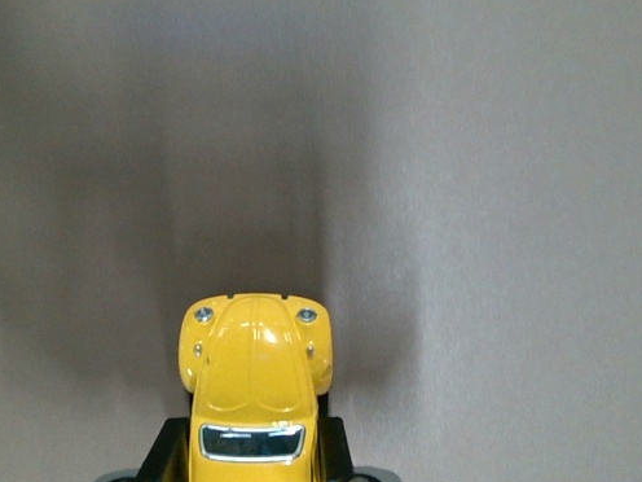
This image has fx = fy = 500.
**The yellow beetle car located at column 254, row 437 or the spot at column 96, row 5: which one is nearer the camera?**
The yellow beetle car located at column 254, row 437

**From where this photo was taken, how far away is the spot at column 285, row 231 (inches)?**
6.2 inches

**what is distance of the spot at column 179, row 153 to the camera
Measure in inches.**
6.1 inches

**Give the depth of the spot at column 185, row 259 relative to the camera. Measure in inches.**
6.2 inches

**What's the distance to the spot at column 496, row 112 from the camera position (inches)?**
6.2 inches

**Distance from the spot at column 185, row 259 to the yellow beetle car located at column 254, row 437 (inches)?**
2.4 inches

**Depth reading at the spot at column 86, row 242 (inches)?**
6.2 inches

